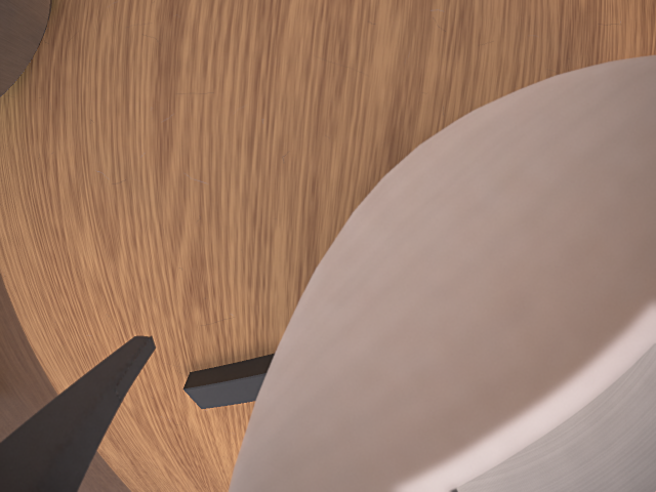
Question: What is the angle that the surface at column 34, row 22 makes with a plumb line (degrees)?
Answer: 0

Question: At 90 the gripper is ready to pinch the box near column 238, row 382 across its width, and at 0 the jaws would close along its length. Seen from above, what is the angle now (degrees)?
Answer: 21

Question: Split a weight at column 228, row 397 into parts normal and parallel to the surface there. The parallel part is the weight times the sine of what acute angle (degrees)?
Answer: 0

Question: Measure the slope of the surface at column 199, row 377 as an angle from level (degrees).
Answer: 90

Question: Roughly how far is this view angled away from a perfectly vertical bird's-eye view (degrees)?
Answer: 25

